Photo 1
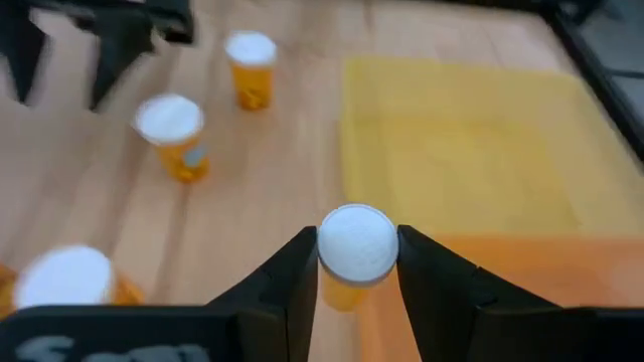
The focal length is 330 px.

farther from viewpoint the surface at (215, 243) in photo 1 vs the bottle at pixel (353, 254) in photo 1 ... The surface at (215, 243) in photo 1
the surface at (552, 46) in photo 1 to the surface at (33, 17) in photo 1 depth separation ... 224 mm
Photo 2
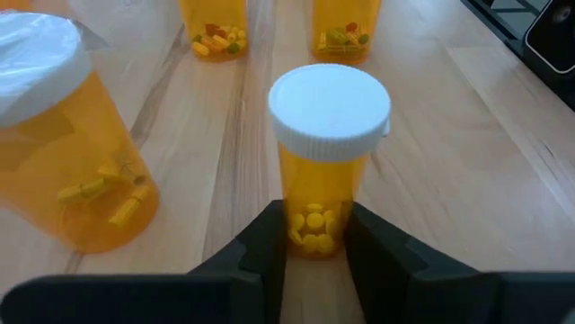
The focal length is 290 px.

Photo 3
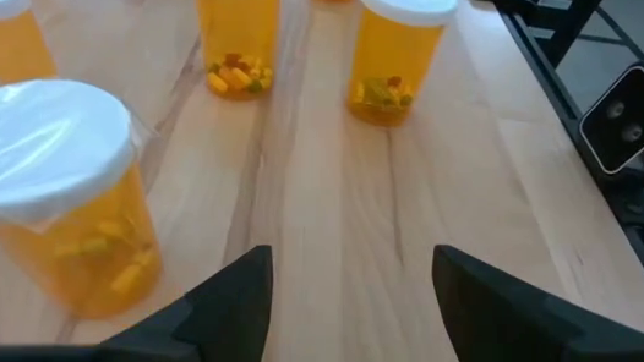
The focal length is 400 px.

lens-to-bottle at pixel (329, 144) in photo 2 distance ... 54 mm
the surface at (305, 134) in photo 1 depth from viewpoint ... 340 mm
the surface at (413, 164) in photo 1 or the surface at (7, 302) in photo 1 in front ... The surface at (7, 302) in photo 1
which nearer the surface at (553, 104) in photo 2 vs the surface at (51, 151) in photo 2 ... The surface at (51, 151) in photo 2
